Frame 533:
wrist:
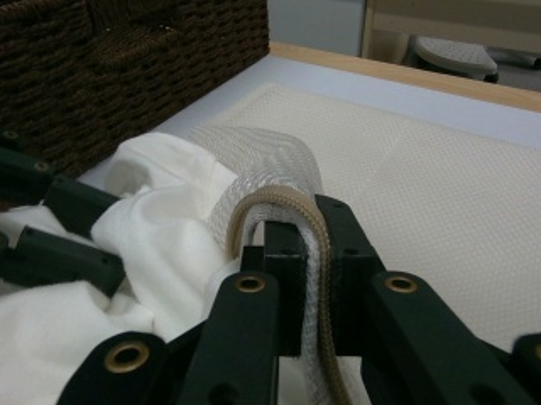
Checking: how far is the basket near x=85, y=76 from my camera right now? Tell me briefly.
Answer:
Looks like 26.2 cm.
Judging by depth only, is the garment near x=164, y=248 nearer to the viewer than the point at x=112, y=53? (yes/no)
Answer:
yes
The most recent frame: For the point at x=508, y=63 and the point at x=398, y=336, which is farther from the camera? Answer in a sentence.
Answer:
The point at x=508, y=63 is the more distant one.
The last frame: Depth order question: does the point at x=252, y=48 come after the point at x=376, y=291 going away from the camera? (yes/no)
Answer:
yes
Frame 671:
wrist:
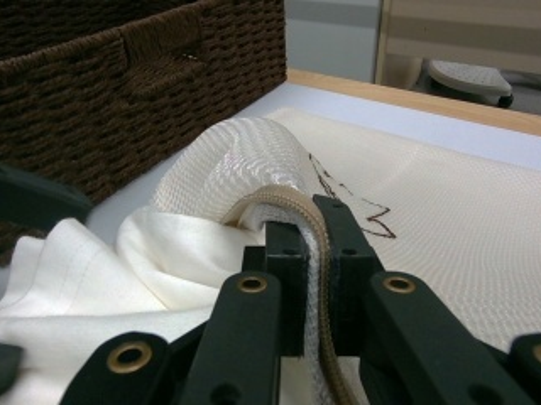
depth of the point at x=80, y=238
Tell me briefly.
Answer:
Estimated at 13.9 cm.
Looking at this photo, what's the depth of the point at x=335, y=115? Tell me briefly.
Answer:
Depth: 38.7 cm.
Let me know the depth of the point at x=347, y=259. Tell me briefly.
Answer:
7.7 cm or so.
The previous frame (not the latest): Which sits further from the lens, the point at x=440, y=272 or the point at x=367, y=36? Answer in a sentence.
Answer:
The point at x=367, y=36 lies farther out.
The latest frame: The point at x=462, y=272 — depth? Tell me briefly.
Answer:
21.7 cm.
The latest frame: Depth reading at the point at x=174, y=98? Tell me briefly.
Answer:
33.0 cm from the camera.
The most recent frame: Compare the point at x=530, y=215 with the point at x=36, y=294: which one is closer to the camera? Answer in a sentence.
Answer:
It's the point at x=36, y=294.
